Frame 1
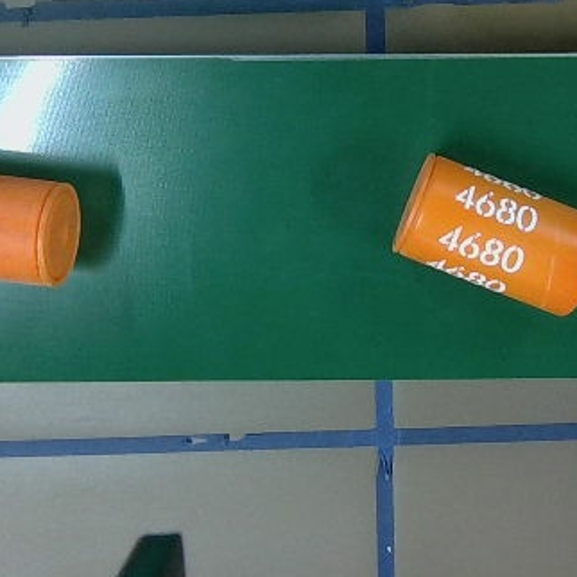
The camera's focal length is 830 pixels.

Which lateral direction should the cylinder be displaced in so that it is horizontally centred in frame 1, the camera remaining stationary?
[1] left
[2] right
1
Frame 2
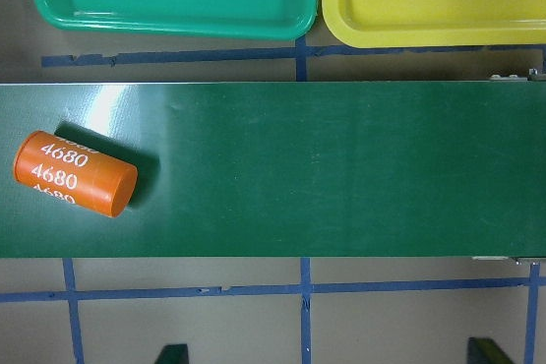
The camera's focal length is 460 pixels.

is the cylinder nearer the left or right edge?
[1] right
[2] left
2
